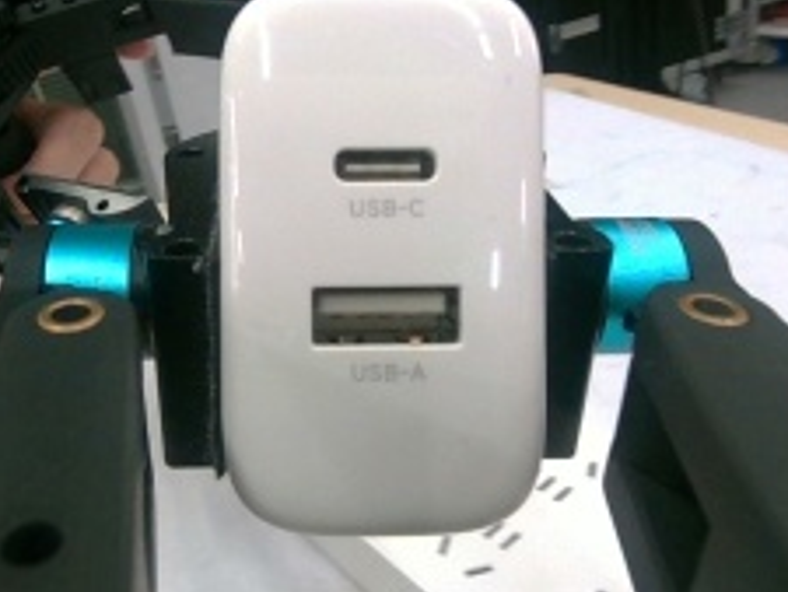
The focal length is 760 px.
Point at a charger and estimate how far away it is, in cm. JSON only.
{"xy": [383, 250], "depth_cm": 7.7}
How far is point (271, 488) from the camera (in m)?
0.079
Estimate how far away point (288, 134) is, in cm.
7.8
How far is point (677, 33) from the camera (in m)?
1.378
